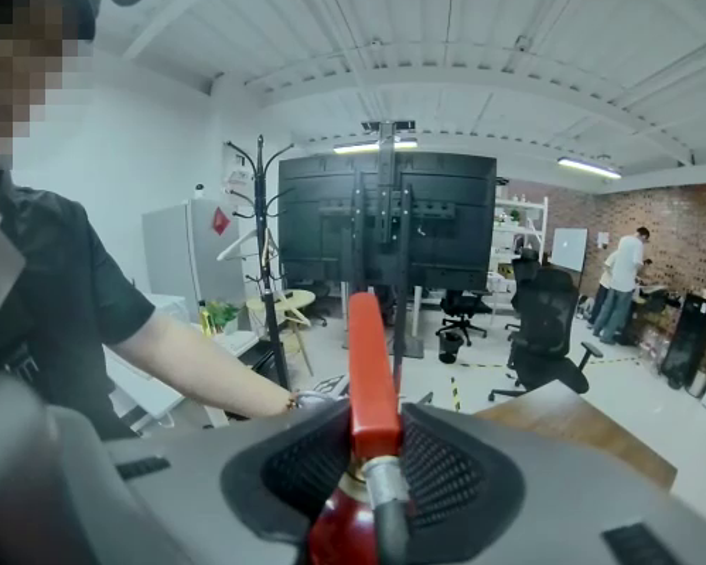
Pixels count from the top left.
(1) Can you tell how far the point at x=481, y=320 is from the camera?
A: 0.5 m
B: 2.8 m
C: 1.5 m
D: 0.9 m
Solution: B
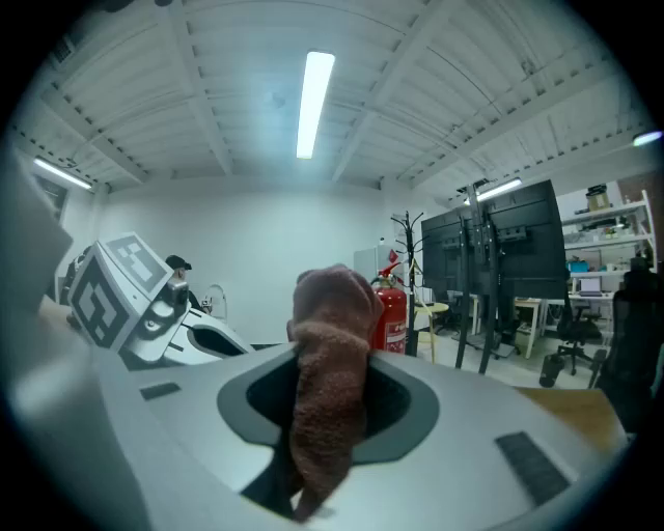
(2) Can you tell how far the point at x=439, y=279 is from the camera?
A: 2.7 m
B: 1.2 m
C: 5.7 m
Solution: B
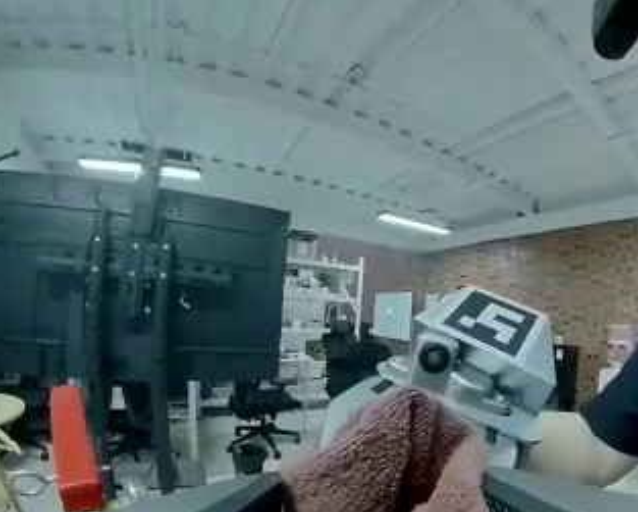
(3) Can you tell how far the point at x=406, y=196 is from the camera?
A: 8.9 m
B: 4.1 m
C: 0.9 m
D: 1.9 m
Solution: B
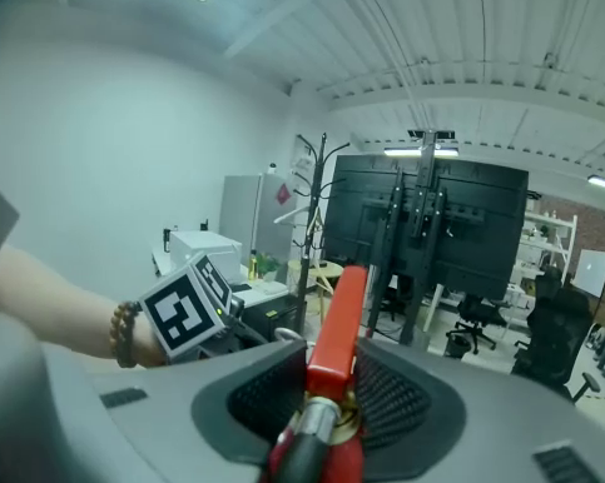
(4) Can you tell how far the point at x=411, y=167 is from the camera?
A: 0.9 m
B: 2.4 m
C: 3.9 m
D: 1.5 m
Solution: A
